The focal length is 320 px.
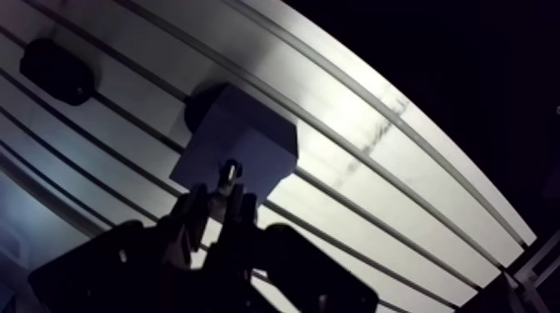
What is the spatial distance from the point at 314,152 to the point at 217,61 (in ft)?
0.416

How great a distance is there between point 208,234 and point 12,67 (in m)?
0.319

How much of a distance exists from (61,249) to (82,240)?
59 millimetres

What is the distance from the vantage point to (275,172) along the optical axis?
0.242 m

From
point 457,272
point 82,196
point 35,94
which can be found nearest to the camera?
point 35,94

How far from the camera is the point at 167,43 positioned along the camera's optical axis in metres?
0.265

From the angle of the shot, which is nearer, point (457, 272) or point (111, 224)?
point (111, 224)

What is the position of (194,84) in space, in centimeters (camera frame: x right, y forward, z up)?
(-7.5, 28.1, 7.4)

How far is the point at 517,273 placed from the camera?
170.2 centimetres

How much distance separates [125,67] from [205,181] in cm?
14.4

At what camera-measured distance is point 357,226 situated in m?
0.347

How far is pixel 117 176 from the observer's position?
0.330m

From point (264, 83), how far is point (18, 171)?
1.168ft

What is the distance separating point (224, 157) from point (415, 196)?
0.224 m

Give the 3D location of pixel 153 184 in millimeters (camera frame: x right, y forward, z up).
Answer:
(-135, 333, -21)

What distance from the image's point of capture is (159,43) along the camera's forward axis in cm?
26.4

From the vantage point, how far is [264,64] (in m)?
0.272

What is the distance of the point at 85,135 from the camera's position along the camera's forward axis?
312 mm

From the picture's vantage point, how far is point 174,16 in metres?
0.252

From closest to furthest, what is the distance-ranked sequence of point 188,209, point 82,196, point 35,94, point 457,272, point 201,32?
1. point 188,209
2. point 201,32
3. point 35,94
4. point 82,196
5. point 457,272

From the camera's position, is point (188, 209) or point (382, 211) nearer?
point (188, 209)

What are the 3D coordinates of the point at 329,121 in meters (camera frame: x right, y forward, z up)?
(0.049, 0.294, 0.041)

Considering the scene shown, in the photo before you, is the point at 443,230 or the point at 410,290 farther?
the point at 410,290
